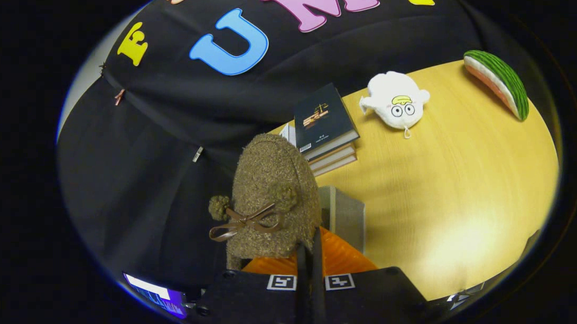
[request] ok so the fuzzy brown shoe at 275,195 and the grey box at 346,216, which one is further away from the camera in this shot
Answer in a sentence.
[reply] Ranking the fuzzy brown shoe at 275,195 and the grey box at 346,216 by depth, the farther comes out as the grey box.
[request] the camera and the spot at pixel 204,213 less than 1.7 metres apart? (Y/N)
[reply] Y
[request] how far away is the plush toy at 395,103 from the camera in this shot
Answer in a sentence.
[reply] In this image, the depth of the plush toy at 395,103 is roughly 35.4 centimetres.
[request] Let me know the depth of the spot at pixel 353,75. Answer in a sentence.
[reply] The z-distance from the camera to the spot at pixel 353,75 is 63.5 centimetres.
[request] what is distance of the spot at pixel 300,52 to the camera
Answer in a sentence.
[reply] The spot at pixel 300,52 appears at a camera distance of 56.4 centimetres.
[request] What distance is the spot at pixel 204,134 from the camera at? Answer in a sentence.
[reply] The spot at pixel 204,134 appears at a camera distance of 94.5 centimetres.
